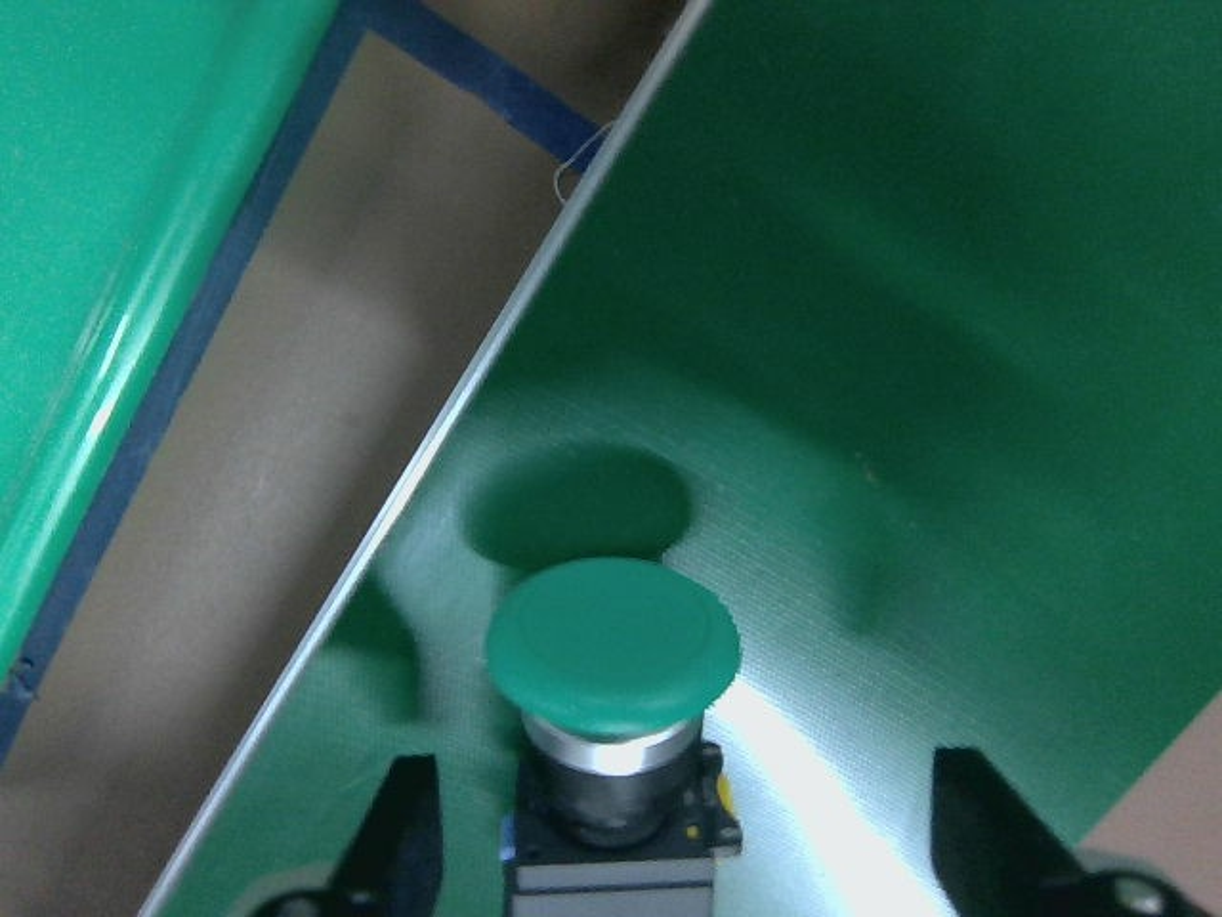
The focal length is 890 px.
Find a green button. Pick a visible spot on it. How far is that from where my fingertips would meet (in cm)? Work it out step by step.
Where the fingertips would meet: pixel (680, 778), depth: about 16.0 cm
Green button: pixel (604, 644), depth: about 13.2 cm
Forward = object depth - fingertip depth = 13.2 - 16.0 = -2.8 cm
Right of the fingertips: about -1.3 cm
Down from the fingertips: about -3.0 cm
Distance = sqrt(forward^2 + right^2 + down^2) = sqrt((-2.8)^2 + (-1.3)^2 + (-3.0)^2) = 4.3 cm
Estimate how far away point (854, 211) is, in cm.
13.5
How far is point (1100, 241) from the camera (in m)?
0.141
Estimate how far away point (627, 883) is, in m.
0.134
